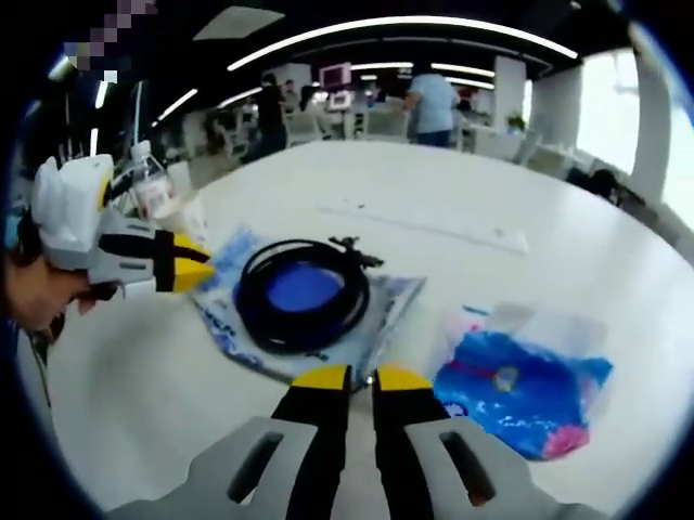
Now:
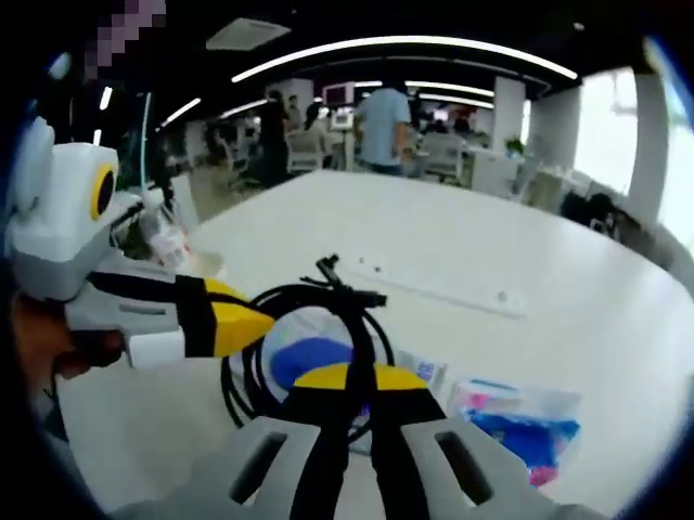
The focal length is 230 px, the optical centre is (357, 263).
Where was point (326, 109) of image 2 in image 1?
[325, 94]
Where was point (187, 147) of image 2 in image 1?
[185, 139]
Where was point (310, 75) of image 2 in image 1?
[307, 59]
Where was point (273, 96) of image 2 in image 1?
[268, 80]
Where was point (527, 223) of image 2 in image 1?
[526, 181]
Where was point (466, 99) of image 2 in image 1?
[467, 79]
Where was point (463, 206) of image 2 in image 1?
[459, 163]
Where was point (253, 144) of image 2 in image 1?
[251, 129]
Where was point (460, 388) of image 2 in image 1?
[454, 316]
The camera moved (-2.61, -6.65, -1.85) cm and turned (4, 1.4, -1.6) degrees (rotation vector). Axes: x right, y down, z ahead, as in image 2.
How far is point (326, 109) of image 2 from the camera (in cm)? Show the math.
Same point in image 1: (325, 94)
Lens distortion: too large to triangulate
Depth ~ 289.6 cm
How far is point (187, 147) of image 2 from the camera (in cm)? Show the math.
Same point in image 1: (185, 139)
Lens distortion: too large to triangulate
Depth ~ 338.8 cm
